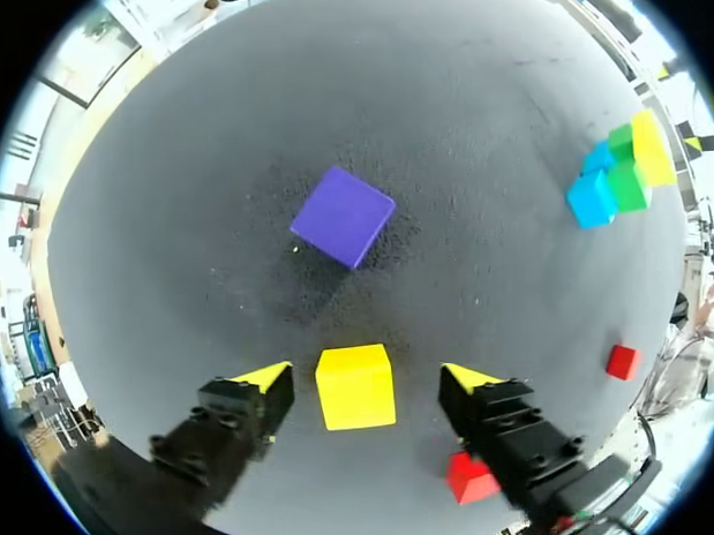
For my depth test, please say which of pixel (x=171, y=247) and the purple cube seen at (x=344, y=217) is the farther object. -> pixel (x=171, y=247)
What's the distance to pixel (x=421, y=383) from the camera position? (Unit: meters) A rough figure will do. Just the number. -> 0.12
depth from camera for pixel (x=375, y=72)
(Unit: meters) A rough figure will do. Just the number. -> 0.12
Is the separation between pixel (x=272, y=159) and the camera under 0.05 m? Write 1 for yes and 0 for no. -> 0
